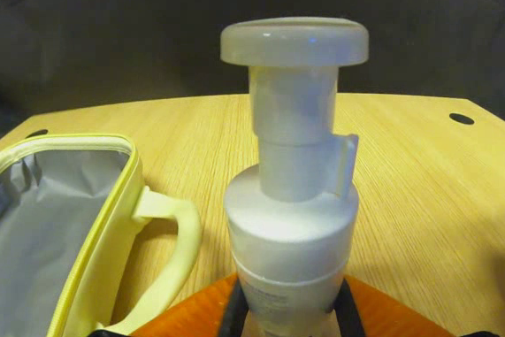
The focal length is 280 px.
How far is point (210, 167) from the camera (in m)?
0.323
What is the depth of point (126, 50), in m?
0.444
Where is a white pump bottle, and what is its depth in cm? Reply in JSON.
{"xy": [291, 195], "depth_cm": 8.7}
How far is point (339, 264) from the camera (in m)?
0.096
